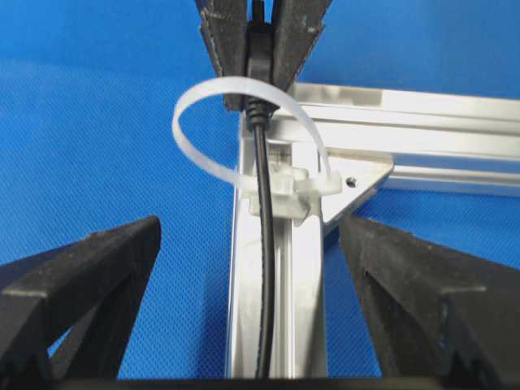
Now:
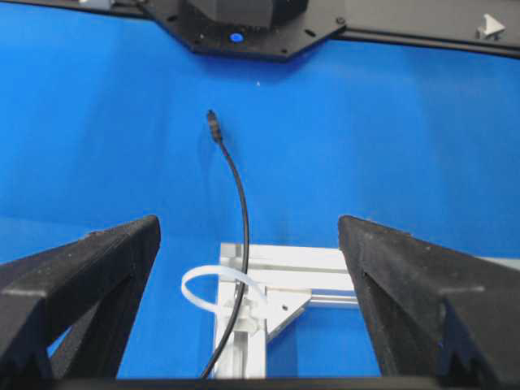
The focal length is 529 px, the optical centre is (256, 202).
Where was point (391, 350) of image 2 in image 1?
on the gripper
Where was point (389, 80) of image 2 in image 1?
out of view
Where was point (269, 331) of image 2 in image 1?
[326, 221]
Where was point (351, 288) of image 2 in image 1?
[460, 155]
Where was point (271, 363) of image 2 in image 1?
[328, 269]
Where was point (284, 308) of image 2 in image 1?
[350, 184]
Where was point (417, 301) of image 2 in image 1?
on the gripper
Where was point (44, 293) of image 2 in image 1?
on the gripper
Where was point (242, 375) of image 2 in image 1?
[282, 289]
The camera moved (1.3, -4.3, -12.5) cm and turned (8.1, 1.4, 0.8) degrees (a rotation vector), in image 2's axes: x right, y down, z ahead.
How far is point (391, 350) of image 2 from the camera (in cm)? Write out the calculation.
Same point in image 1: it moves with the camera, so can't triangulate
Depth ≈ 12.0 cm
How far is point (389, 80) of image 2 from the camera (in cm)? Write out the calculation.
Same point in image 1: out of view, so can't triangulate
Depth ≈ 49.3 cm
